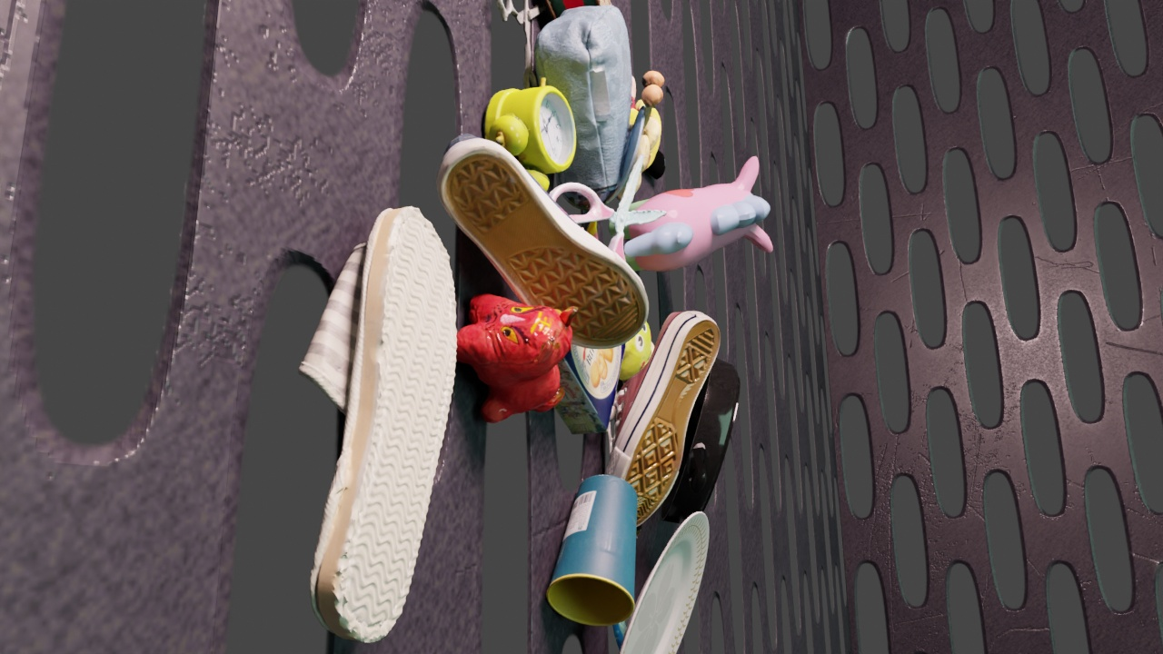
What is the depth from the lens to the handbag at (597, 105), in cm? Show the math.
Opposite edges: (581, 6), (601, 200)
Actual size across the line of sight ≈ 19.6 cm
Size in the image = √((601 − 581)² + (200 − 6)²) = 195 px
Focal length ≈ 830 px
Distance = focal length × actual size / size in the image = 830 × 19.6 / 195 = 83.4 cm
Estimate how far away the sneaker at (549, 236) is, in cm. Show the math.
Opposite edges: (442, 159), (632, 337)
Actual size across the line of sight ≈ 21.6 cm
Size in the image = √((632 − 442)² + (337 − 159)²) = 260 px
Distance = focal length × actual size / size in the image = 830 × 21.6 / 260 = 69.0 cm
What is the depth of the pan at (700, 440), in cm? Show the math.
Opposite edges: (726, 361), (679, 522)
Actual size across the line of sight ≈ 18.5 cm
Size in the image = √((726 − 679)² + (522 − 361)²) = 168 px
Distance = focal length × actual size / size in the image = 830 × 18.5 / 168 = 91.4 cm
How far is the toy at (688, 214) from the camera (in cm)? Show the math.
Opposite edges: (628, 231), (770, 204)
Actual size across the line of sight ≈ 17.3 cm
Size in the image = √((770 − 628)² + (231 − 204)²) = 145 px
Distance = focal length × actual size / size in the image = 830 × 17.3 / 145 = 99.0 cm
